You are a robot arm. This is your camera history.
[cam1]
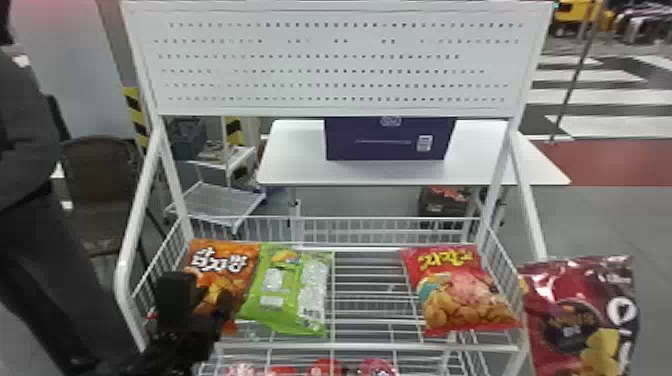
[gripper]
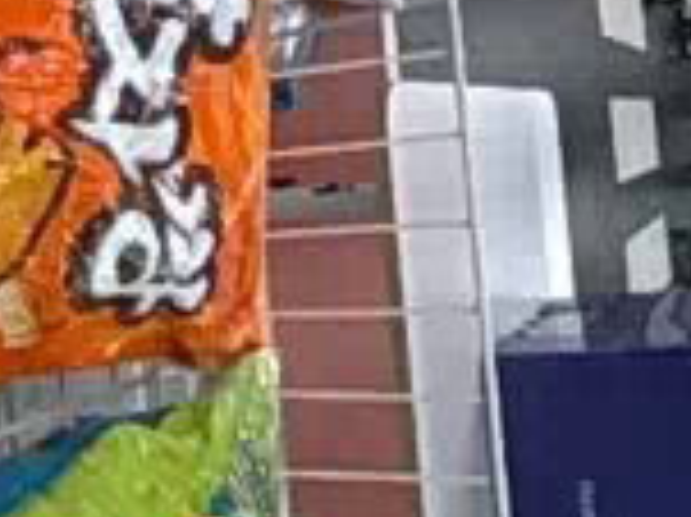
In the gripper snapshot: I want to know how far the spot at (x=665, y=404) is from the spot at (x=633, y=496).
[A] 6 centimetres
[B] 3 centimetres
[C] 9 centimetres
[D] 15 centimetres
[C]
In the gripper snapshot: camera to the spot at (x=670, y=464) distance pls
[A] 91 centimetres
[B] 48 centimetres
[A]
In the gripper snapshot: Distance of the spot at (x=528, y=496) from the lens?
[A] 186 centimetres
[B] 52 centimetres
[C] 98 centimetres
[C]
